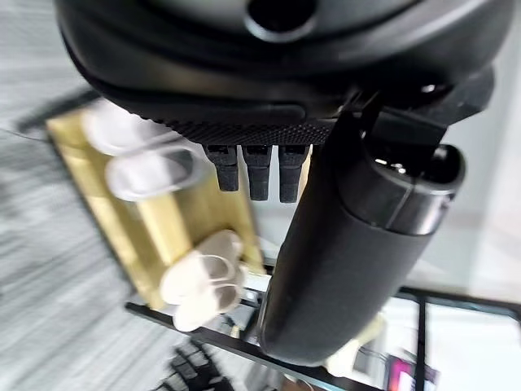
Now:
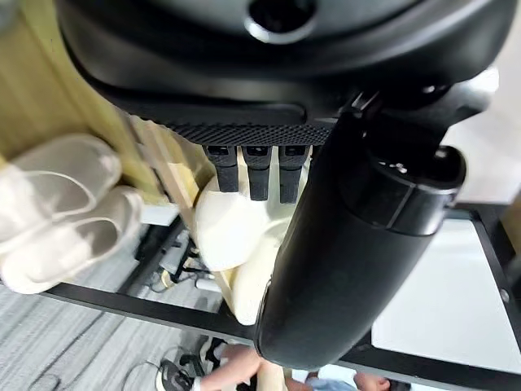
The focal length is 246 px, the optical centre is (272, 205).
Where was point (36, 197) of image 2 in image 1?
[201, 270]
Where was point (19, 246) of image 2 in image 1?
[188, 299]
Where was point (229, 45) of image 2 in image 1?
on the gripper
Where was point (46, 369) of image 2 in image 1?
out of view
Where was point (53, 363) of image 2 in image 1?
out of view
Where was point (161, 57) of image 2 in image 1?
on the gripper
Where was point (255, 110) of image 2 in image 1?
on the gripper
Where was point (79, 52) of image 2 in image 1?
on the gripper
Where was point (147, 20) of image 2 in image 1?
on the gripper
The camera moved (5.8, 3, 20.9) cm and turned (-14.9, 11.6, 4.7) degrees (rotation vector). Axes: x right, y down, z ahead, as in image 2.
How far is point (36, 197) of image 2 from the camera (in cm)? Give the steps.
Same point in image 1: (201, 270)
Lens distortion: small
With the camera's turn undone = (201, 270) rotated by (14.9, -11.6, -4.7) degrees = (150, 215)
Shift in x = 150 - 36 = 114 px
Pixels from centre = 150 - 272 = -122 px
Depth = (focal length · move right - pixels from centre · move ahead) / shift = (246 · 5.8 - (-122) · 20.9) / 114 = (1426.8 - (-2549.8)) / 114 = 3976.6 / 114 = 34.9 cm
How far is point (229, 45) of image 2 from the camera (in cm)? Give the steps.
Same point in image 1: it moves with the camera, so can't triangulate
Estimated depth ≈ 4.2 cm
